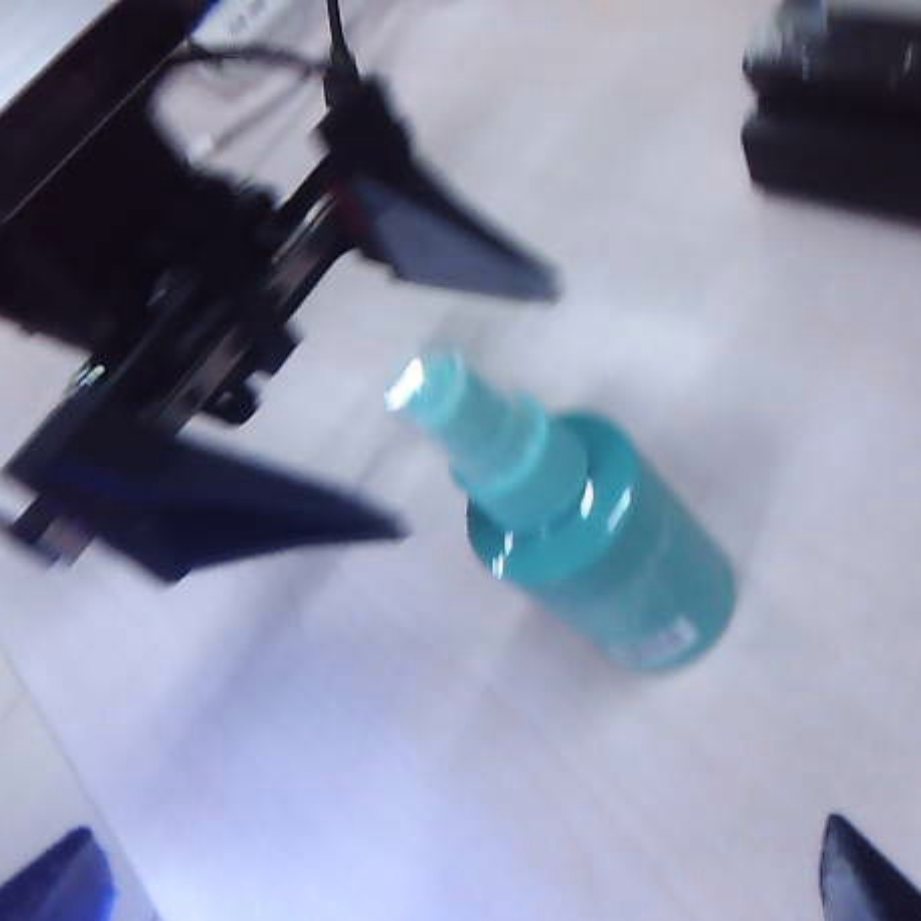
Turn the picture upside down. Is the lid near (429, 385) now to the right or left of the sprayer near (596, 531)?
Right.
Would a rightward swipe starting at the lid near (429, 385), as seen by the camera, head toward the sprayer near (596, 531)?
Yes.
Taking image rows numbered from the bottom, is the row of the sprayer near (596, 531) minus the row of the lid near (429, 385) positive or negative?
Negative.
